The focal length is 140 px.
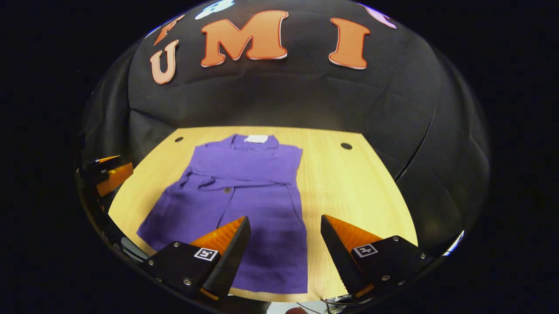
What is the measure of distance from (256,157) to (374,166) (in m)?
0.447

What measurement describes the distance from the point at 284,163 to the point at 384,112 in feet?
1.855

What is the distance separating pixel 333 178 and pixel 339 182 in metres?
0.024

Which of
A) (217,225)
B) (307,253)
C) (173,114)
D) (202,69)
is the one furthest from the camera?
(173,114)

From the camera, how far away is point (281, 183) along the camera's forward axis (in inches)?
15.18

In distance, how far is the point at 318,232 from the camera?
0.859 ft

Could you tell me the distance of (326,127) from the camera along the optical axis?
0.660 meters

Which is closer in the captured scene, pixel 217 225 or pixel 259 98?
pixel 217 225

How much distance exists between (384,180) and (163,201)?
701 millimetres

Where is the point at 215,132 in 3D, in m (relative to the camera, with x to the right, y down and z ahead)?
(-0.337, -0.168, 0.659)

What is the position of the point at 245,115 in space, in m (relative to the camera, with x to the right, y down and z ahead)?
(-0.168, -0.251, 0.635)

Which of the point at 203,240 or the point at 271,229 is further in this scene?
the point at 271,229

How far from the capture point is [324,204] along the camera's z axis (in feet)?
1.078

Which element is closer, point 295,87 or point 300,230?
point 300,230

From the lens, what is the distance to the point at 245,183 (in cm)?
37.9

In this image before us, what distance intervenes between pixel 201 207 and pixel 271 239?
18.4 cm

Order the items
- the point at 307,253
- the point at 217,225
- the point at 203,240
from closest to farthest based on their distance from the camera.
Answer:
the point at 203,240 < the point at 307,253 < the point at 217,225

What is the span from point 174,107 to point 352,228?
2.927 feet

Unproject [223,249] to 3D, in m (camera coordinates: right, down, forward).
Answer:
(-0.043, 0.076, 0.080)

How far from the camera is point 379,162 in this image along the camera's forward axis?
477mm

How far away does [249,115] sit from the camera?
0.636m

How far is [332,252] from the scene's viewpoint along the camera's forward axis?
96 mm

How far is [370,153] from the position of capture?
528mm
